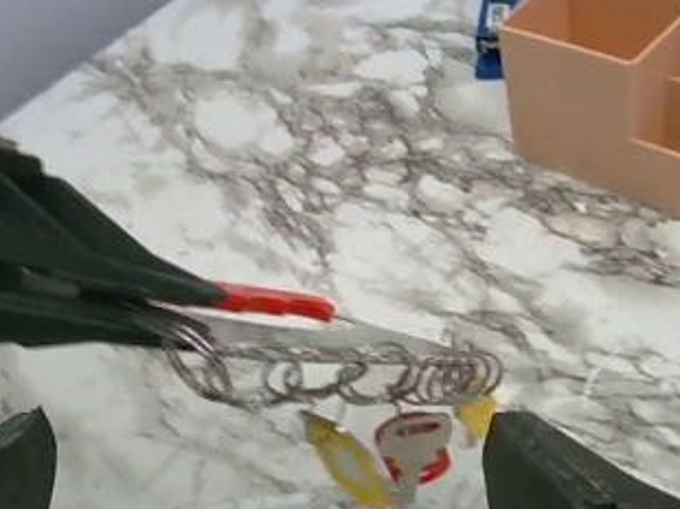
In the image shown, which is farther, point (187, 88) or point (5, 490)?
point (187, 88)

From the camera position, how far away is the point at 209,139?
2.044ft

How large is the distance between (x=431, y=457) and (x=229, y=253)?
29.2 cm

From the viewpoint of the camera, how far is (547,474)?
115 millimetres

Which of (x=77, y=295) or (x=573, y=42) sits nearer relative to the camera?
(x=77, y=295)

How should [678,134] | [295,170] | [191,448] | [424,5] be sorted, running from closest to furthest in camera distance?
[191,448], [678,134], [295,170], [424,5]

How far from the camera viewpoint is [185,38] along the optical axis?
28.93 inches

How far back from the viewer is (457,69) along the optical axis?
609 millimetres

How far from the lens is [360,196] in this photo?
21.28 inches

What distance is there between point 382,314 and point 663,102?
182 millimetres

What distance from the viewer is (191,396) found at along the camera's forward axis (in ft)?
1.51

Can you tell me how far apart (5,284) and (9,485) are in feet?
0.36

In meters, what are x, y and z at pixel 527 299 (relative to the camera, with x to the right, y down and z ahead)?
(0.097, 0.024, 0.453)

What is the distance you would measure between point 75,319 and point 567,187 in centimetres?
34.6

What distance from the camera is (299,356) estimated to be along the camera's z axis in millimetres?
213

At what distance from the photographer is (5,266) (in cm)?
22.3

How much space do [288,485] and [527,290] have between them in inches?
6.33

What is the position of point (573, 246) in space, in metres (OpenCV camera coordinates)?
(0.125, -0.003, 0.470)

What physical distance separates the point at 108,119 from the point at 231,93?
101 millimetres

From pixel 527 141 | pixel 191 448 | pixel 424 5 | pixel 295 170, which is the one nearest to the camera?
pixel 191 448

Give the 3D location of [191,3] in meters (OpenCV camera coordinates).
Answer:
(-0.132, -0.221, 0.777)

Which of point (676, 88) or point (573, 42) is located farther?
point (573, 42)

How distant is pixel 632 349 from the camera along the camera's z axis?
1.363 ft
